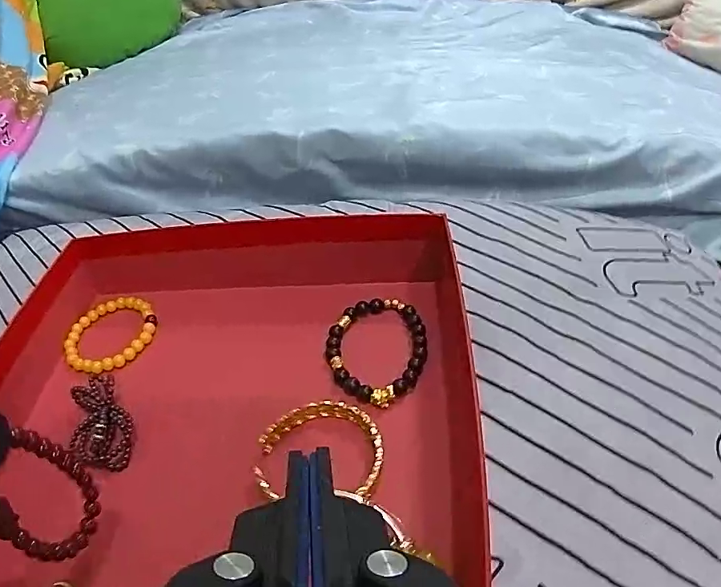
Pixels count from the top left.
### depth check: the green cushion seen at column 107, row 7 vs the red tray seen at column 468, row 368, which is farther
The green cushion.

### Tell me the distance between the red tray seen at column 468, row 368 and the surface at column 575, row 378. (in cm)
Around 8.6 centimeters.

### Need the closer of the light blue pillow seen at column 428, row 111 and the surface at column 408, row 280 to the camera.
The surface at column 408, row 280.

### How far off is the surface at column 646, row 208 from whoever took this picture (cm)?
Around 41.9 centimeters.

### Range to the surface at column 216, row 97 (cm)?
Around 54.4 centimeters.

